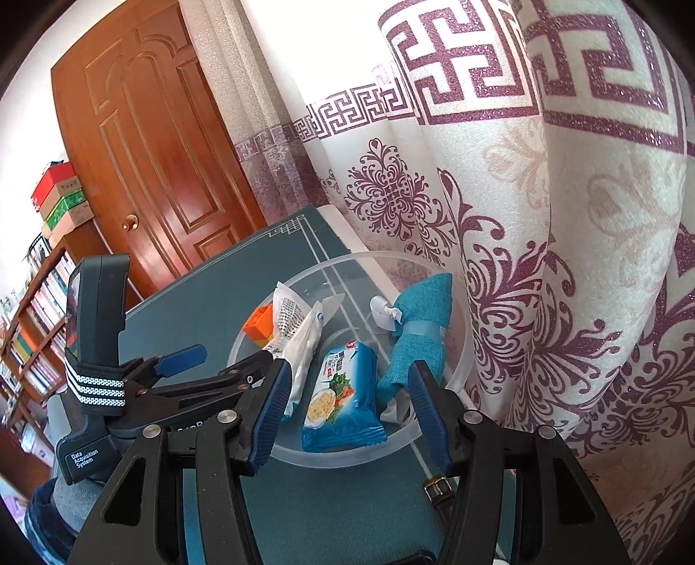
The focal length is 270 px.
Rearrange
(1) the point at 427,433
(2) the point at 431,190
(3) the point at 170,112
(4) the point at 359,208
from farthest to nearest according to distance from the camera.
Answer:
(3) the point at 170,112
(4) the point at 359,208
(2) the point at 431,190
(1) the point at 427,433

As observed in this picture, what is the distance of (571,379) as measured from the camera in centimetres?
6.6

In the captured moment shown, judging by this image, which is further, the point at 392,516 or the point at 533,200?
the point at 392,516

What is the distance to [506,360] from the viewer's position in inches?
4.89

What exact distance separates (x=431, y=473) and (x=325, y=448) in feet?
0.238

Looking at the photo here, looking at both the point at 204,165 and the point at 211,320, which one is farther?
the point at 204,165

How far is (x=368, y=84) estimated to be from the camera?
23.9 cm

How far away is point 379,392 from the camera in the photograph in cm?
17.0

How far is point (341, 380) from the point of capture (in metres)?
0.176

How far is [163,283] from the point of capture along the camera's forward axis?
1019 millimetres

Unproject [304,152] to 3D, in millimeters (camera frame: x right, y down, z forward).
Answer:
(-98, -317, 532)

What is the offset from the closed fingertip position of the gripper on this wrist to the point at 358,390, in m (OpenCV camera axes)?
(0.005, 0.023, 0.029)

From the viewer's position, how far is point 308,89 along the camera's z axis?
247 millimetres

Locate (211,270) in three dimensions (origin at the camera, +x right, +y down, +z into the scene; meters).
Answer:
(-0.292, -0.051, 0.516)

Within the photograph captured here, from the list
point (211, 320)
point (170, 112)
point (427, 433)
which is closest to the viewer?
point (427, 433)

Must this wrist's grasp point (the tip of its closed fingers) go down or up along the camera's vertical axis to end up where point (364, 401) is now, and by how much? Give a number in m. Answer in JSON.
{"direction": "down", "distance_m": 0.028}

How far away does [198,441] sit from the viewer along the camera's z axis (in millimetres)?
61

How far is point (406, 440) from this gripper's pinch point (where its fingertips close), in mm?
58

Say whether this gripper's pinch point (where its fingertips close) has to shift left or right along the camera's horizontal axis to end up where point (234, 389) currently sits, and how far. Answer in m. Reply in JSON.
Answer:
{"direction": "left", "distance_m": 0.065}

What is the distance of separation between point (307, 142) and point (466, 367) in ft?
1.555

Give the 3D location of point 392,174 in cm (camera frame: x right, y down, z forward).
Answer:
(5.6, -15.3, 31.4)

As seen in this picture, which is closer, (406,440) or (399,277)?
(406,440)

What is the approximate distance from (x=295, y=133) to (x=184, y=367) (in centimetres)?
52.2

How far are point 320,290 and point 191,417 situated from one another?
0.722ft

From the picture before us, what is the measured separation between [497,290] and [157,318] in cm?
57.9

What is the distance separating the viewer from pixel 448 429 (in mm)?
72

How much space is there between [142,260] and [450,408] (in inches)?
51.32
